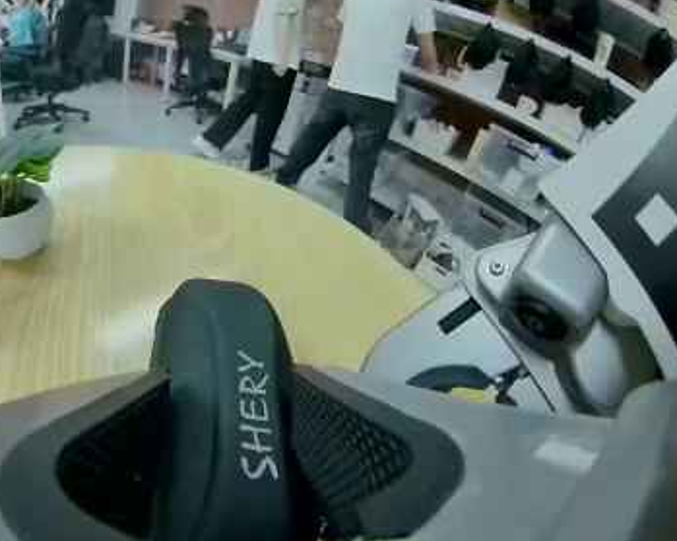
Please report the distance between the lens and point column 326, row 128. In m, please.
1.644 m
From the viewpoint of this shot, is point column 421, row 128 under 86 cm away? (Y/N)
N
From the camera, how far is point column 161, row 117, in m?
2.400 m
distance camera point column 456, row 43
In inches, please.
75.5 in
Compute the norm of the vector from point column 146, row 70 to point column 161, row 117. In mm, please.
2460 mm
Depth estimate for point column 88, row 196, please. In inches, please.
8.1 in
